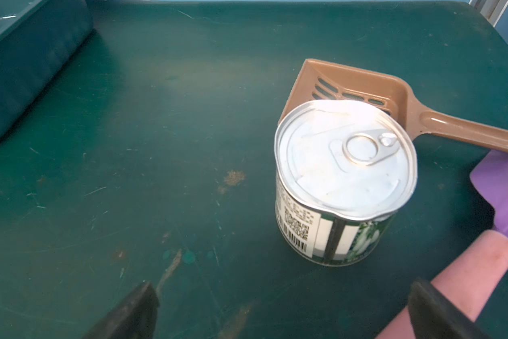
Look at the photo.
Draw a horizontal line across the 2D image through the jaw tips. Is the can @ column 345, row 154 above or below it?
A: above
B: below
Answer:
A
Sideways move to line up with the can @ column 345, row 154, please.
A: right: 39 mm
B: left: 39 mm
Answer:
A
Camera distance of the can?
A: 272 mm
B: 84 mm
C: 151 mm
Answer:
C
